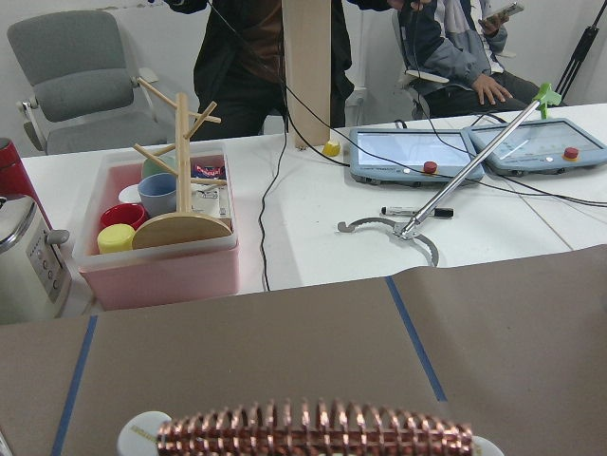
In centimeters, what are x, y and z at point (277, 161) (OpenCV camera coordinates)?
(-6.5, -16.9, 108.9)

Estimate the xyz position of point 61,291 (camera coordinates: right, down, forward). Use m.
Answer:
(-0.382, 0.095, 0.693)

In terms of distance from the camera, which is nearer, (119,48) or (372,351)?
(372,351)

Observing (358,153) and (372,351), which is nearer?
(372,351)

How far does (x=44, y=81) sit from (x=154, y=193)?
157.3 cm

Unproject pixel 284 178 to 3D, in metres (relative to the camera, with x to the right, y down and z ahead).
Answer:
(-0.047, -0.123, 1.033)

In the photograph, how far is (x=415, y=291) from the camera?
1.965 ft

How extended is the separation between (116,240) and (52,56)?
1.67m

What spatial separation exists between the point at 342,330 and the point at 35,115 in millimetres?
2027

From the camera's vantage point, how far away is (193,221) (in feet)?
2.10

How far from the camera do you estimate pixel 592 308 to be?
0.57 metres

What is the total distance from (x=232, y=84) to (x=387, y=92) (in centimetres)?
135.4

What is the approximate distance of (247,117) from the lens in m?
1.35

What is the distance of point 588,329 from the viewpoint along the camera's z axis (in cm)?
54.4

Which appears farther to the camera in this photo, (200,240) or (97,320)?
(200,240)

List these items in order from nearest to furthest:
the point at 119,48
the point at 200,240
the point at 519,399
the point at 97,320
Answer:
the point at 519,399
the point at 97,320
the point at 200,240
the point at 119,48

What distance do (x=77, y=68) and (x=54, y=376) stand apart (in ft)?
6.17

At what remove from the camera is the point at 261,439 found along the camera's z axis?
14.4cm

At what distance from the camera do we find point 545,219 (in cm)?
88.5

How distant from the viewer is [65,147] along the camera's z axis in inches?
74.49

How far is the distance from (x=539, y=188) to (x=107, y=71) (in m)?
1.90

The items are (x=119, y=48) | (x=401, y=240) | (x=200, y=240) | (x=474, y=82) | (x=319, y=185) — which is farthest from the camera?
(x=119, y=48)

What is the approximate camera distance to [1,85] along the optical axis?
2.06m
